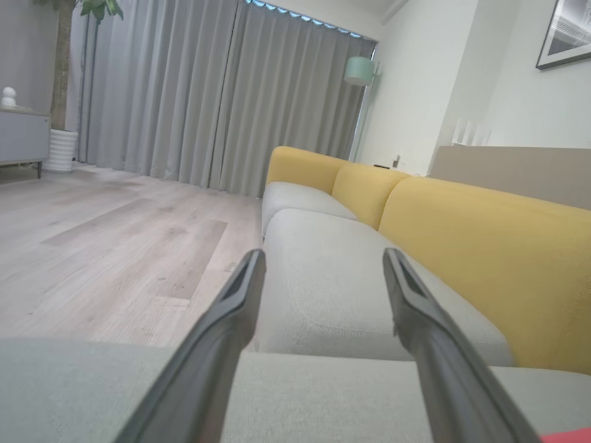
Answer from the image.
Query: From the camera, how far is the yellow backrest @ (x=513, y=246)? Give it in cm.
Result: 76.9 cm.
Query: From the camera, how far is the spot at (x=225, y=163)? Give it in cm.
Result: 355.1 cm.
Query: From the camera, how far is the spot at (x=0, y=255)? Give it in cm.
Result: 121.4 cm.
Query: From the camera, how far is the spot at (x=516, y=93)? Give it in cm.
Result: 156.1 cm.
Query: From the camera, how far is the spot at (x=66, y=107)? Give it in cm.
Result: 282.0 cm.
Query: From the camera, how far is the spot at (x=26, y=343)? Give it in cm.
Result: 37.2 cm.
